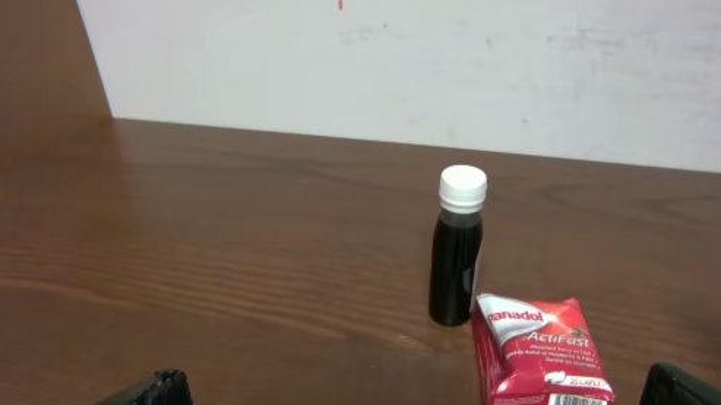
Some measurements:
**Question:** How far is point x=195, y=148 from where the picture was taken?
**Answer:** roughly 63.9 centimeters

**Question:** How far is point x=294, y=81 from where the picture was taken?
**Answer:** roughly 63.0 centimeters

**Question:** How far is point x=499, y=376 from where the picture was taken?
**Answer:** roughly 25.8 centimeters

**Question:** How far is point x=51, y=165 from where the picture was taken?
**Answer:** roughly 60.4 centimeters

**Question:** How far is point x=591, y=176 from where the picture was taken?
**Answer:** roughly 54.1 centimeters

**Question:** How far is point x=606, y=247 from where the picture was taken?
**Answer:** roughly 41.3 centimeters

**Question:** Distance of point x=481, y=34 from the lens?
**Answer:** roughly 53.6 centimeters

